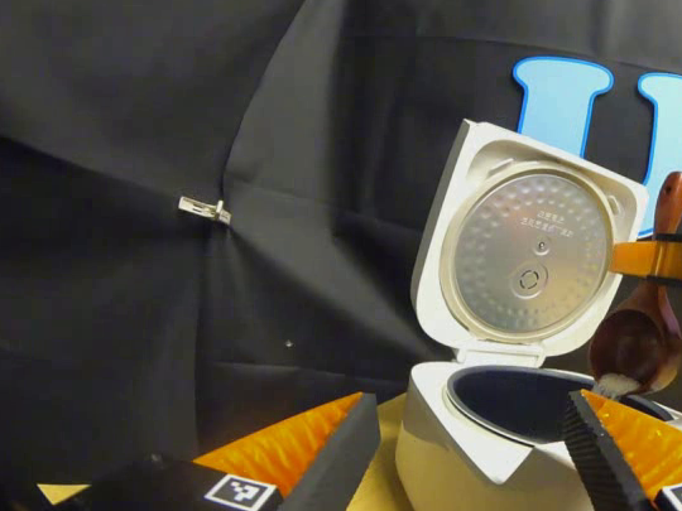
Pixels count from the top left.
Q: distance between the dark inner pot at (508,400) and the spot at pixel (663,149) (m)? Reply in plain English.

Approximately 0.475 metres.

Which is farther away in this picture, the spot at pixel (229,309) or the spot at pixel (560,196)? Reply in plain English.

The spot at pixel (229,309) is the farther one.

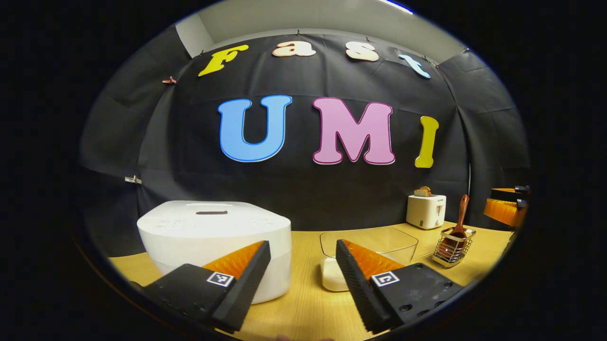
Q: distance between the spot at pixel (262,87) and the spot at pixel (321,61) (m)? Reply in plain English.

Approximately 0.346 metres.

